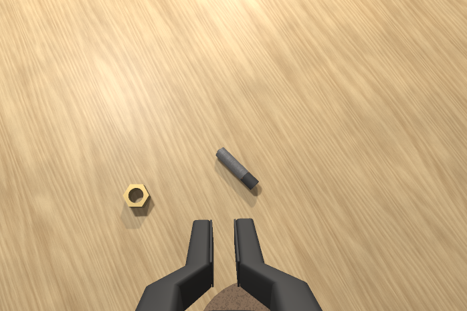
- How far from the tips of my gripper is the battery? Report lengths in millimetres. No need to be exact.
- About 120 mm
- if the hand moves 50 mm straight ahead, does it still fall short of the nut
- Yes
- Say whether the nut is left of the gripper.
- Yes
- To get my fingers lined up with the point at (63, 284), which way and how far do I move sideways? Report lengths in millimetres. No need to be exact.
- Left by 126 mm
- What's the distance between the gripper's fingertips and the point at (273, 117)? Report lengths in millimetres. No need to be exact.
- About 168 mm
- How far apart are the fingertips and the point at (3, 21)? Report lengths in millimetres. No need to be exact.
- About 333 mm
